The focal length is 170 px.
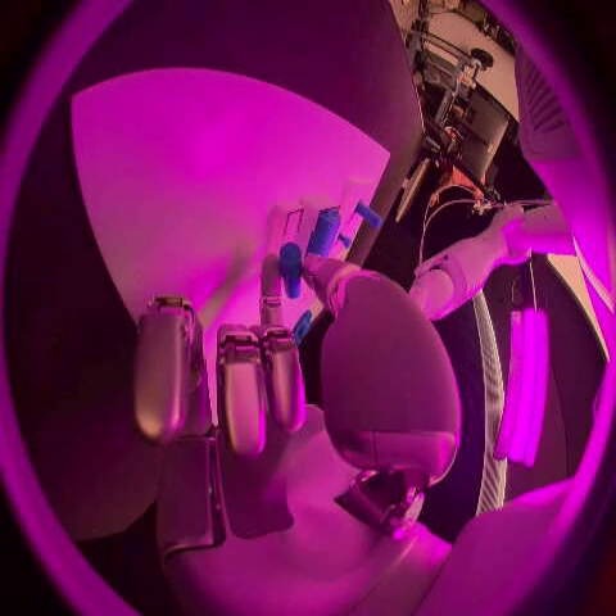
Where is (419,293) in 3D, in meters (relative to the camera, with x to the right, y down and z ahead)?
(0.238, -0.022, 0.312)

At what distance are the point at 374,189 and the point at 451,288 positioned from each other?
9.28 inches

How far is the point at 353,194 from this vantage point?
0.22m

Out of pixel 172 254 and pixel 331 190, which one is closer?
pixel 172 254

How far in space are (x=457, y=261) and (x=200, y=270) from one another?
1.542ft

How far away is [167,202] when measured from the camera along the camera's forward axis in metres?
0.06

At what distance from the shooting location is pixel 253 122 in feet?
0.23

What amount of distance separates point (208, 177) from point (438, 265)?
443mm

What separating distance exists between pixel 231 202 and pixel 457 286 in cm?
43.2

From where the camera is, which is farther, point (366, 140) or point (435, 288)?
point (435, 288)

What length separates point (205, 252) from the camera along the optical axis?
96mm

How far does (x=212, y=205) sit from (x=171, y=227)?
0.082 ft

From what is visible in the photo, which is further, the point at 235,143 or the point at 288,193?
the point at 288,193

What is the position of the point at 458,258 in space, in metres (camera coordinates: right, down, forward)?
(0.357, -0.089, 0.300)

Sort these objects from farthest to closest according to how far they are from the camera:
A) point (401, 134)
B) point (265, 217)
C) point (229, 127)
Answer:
point (401, 134)
point (265, 217)
point (229, 127)

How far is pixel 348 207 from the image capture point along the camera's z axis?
0.760 feet

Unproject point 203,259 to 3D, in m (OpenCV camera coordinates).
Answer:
(-0.064, -0.024, 0.097)

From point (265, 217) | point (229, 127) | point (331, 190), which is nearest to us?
point (229, 127)

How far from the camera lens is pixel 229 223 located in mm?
100

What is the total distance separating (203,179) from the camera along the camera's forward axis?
2.74 inches

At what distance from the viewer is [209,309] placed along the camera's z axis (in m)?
0.13

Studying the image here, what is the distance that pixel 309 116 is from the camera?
0.09 metres
